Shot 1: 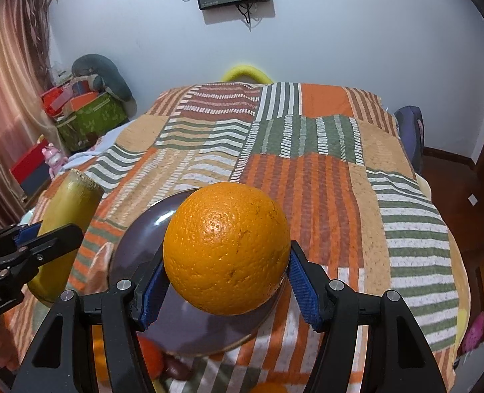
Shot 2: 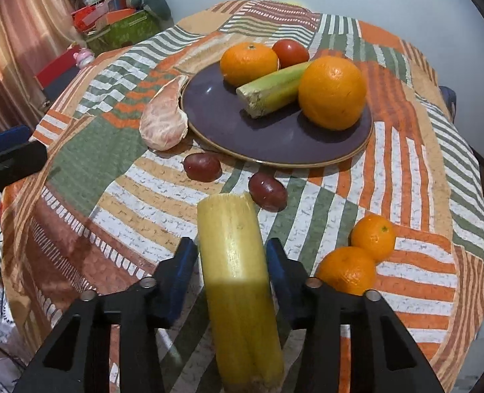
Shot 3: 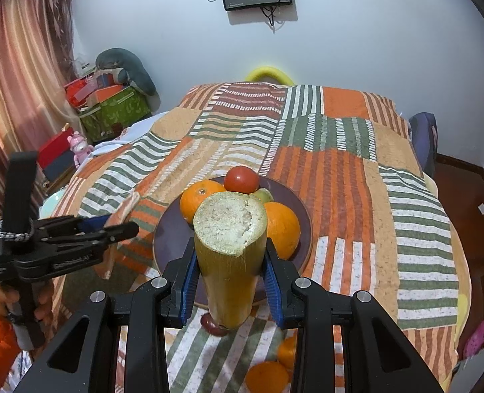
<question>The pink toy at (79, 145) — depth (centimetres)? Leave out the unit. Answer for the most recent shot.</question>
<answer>74</answer>
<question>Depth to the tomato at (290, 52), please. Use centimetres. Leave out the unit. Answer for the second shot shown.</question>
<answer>18</answer>
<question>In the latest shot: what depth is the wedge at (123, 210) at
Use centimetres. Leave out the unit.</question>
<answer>20</answer>
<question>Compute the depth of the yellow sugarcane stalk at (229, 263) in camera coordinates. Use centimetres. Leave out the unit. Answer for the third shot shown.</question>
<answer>8</answer>
